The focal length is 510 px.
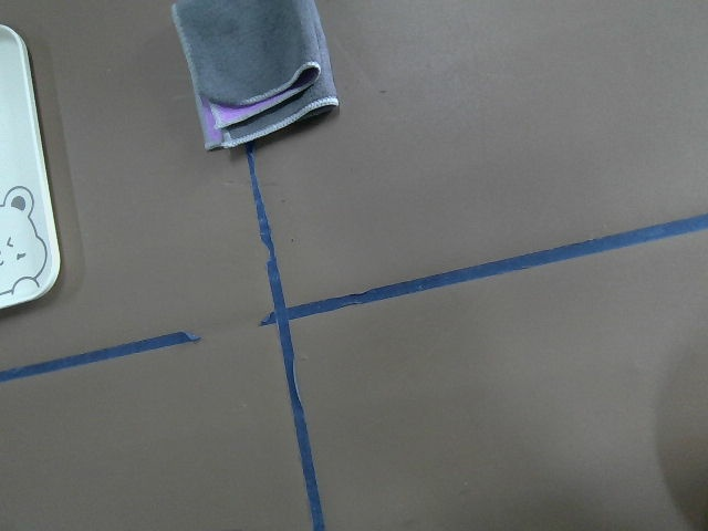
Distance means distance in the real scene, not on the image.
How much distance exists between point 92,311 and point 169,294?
0.078 meters

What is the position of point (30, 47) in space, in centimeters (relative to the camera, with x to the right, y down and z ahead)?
(-31.3, -20.9, 49.0)

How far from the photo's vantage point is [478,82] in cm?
39.1

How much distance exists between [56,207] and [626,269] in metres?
0.482

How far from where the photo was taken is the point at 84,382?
45.2 centimetres

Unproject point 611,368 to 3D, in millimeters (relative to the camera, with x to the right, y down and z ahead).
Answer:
(178, 73, 357)

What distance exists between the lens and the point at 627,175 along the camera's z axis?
0.362 m

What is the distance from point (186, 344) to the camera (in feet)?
1.417

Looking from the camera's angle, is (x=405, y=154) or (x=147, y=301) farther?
(x=147, y=301)

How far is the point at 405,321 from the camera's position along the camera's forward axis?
0.391 m

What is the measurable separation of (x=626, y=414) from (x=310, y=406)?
0.229 m

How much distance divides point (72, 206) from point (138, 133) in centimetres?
9.2

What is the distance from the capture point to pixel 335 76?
0.417 meters

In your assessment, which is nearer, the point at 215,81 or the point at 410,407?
the point at 410,407

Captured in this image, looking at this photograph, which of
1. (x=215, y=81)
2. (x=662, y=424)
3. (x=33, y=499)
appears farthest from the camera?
(x=33, y=499)

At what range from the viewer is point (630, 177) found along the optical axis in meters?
0.362

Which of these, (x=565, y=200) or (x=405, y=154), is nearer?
(x=565, y=200)

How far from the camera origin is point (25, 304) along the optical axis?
1.545 ft

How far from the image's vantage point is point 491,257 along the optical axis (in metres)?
0.380

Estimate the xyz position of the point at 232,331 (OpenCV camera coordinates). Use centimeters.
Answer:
(-10.1, 5.6, 42.3)

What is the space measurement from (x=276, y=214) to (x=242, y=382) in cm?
14.0

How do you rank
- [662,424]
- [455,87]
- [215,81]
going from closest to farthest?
[662,424] → [455,87] → [215,81]

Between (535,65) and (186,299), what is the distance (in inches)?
13.17
